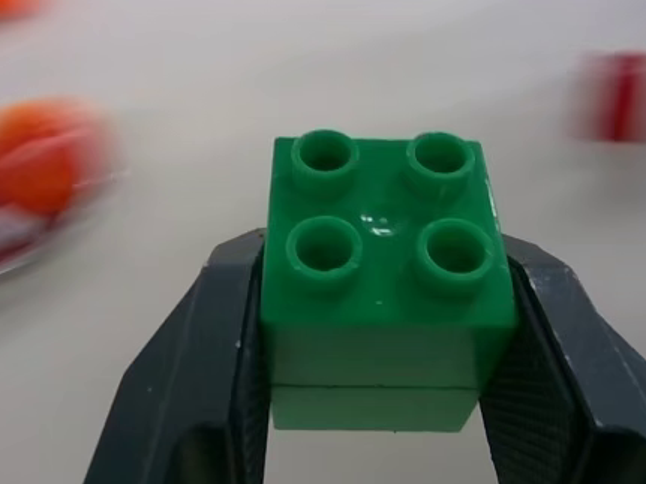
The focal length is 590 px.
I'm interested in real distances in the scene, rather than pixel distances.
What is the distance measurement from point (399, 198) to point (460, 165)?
11 mm

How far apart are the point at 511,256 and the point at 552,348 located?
1.8 centimetres

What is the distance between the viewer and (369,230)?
0.263 feet

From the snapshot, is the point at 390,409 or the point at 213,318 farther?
the point at 390,409

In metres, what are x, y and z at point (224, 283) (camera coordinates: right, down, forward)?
(-0.012, 0.005, 0.075)

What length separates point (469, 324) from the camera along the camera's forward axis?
0.072 metres

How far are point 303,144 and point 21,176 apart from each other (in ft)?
0.910

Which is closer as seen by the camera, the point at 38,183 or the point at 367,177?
the point at 367,177

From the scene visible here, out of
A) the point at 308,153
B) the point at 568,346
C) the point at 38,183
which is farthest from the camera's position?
the point at 38,183

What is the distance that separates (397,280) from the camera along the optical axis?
76 millimetres

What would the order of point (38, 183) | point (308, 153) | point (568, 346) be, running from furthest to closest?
point (38, 183)
point (308, 153)
point (568, 346)

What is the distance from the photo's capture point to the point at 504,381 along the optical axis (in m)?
0.079

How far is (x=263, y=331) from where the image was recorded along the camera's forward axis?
0.246 feet

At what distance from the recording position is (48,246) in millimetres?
321

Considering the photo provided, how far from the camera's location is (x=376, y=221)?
8.1 centimetres

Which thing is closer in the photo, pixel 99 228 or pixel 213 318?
pixel 213 318

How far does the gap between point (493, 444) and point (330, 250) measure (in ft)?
0.117

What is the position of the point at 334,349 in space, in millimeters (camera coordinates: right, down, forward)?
(2, 14, 78)

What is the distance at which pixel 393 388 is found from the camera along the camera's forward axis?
0.288 ft

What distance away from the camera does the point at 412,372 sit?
3.27 inches

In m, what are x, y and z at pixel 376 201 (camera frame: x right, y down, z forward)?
(0.008, -0.006, 0.083)

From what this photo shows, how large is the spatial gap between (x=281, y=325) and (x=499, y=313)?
2.7cm
